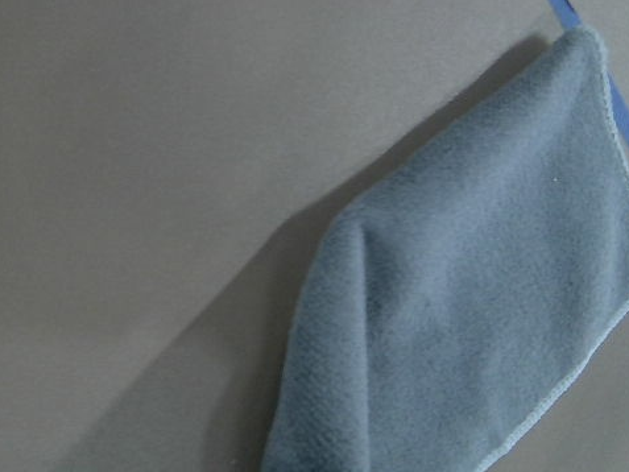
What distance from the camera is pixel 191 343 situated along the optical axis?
201 mm

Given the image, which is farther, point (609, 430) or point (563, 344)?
point (609, 430)

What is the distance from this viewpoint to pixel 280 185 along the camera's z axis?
0.21m

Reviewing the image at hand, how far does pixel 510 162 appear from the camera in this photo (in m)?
0.24

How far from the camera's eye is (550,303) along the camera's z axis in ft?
0.84

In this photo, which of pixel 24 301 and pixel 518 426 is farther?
pixel 518 426

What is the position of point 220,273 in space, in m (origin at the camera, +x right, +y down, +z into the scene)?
(-0.031, 0.012, 0.203)

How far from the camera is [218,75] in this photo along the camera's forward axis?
0.648ft

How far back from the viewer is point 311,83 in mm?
211

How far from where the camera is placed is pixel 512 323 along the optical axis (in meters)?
0.25

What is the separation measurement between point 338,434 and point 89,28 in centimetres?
14.4

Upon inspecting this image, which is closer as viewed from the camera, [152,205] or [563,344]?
[152,205]

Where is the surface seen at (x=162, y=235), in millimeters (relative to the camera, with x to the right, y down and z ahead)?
(-48, 0, 194)

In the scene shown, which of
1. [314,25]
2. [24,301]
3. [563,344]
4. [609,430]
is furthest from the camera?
[609,430]

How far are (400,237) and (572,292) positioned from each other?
0.10 meters

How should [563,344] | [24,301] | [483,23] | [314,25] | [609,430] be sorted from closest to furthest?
[24,301] → [314,25] → [483,23] → [563,344] → [609,430]

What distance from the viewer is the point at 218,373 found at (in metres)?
0.20

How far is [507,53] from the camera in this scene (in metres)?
0.24

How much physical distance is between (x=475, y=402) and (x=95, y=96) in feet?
0.58

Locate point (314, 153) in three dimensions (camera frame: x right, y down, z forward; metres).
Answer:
(0.000, -0.029, 0.214)

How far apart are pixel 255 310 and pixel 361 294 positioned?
0.04 m

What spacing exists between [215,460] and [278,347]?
0.139ft

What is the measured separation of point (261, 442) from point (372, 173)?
103mm
